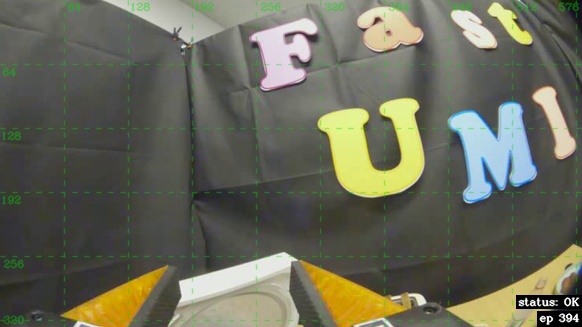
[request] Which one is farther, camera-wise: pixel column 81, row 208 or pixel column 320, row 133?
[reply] Pixel column 320, row 133.
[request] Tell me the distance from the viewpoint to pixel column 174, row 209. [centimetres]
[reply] 86.3 cm.
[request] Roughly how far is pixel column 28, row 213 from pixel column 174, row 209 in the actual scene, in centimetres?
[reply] 54.9 cm.
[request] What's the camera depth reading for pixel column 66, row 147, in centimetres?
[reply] 50.5 cm.
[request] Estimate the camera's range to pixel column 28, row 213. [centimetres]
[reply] 35.4 cm.
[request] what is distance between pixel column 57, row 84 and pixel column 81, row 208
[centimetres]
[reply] 45.3 cm.
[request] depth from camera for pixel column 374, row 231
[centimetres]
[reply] 76.7 cm.
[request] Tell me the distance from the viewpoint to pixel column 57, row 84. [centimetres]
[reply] 48.2 cm.
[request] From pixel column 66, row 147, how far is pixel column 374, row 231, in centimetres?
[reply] 99.2 cm.
